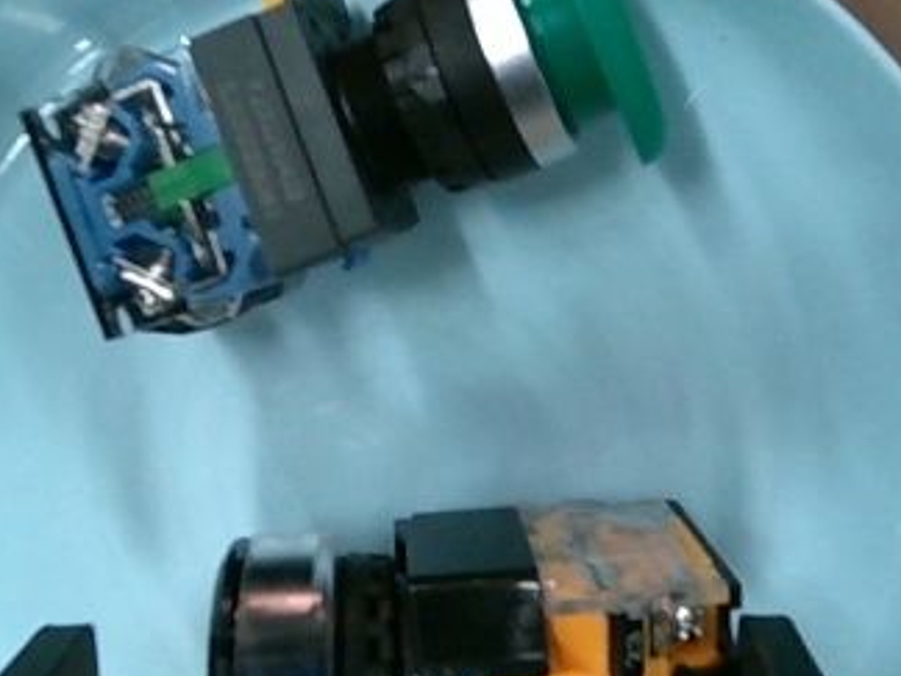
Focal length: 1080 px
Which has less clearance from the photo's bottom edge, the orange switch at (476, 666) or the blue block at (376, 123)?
the orange switch
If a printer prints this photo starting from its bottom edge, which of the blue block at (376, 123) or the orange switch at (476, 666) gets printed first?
the orange switch
